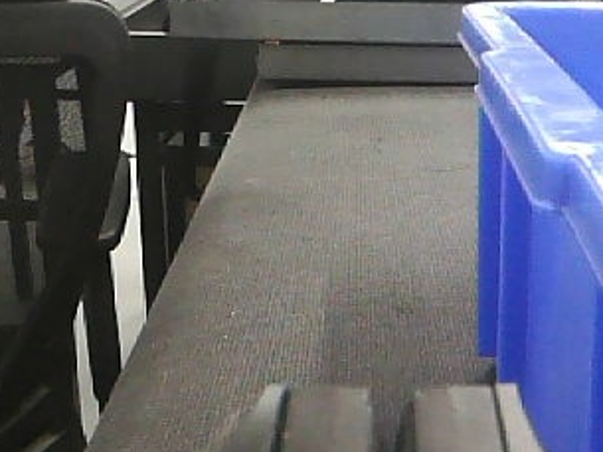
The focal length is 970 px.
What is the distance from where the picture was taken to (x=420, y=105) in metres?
0.918

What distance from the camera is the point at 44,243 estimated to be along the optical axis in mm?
766

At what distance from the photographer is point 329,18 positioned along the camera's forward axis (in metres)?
0.966

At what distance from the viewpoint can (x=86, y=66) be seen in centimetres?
68.2

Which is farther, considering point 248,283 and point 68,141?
point 68,141

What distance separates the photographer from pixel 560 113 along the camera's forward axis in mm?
250

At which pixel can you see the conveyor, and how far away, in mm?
(341, 227), 634 mm

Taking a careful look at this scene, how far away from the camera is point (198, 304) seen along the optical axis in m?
0.538

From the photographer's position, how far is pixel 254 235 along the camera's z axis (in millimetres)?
633

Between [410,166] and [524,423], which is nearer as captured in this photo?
[524,423]

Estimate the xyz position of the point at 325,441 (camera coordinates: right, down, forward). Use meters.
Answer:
(0.002, 0.020, 0.092)

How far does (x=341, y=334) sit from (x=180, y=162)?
0.995 m

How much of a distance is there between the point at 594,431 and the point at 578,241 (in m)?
0.042

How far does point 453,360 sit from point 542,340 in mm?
188

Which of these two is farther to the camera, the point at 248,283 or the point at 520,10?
the point at 248,283

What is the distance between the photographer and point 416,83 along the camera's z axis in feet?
3.254

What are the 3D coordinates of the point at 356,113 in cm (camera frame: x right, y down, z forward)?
(5.0, -10.4, 89.9)

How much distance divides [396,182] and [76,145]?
0.234 m
